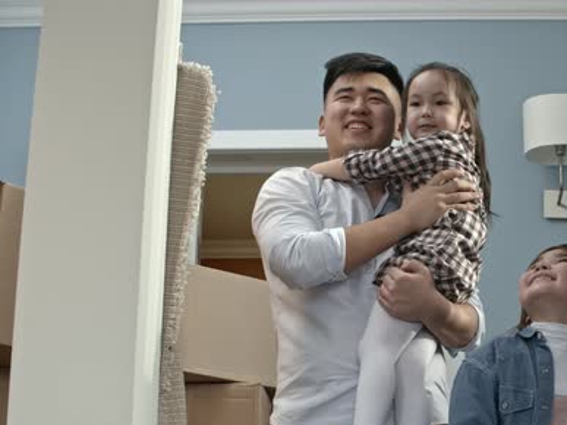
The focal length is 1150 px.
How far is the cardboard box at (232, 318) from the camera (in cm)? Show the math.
Edges: (226, 272), (226, 380)
True size ≈ 22.1 cm
Size in the image = 380 - 272 = 108 px
Distance = focal length · true size / size in the image = 1150 · 22.1 / 108 = 235.3 cm
